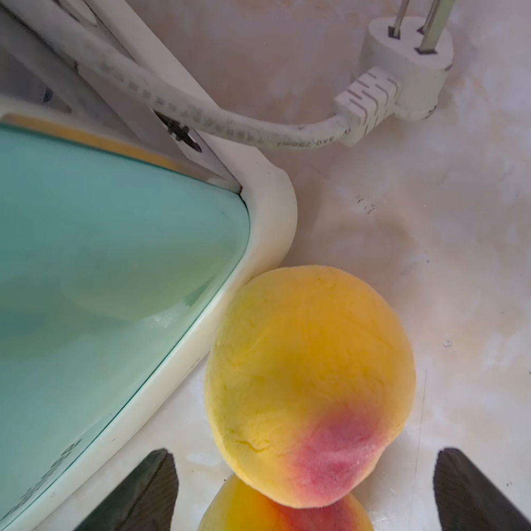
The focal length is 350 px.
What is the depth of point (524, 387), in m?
0.153
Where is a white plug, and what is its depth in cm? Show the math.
Location: (406, 58)
Edges: (364, 41), (446, 78)
Apparent size = √((446 - 364)² + (78 - 41)²) = 90 px
True size ≈ 3.2 cm
Distance from the camera = focal length × true size / apparent size = 350 × 3.2 / 90 = 12.4 cm
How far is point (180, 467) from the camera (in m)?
0.193
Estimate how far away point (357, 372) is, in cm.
10.4
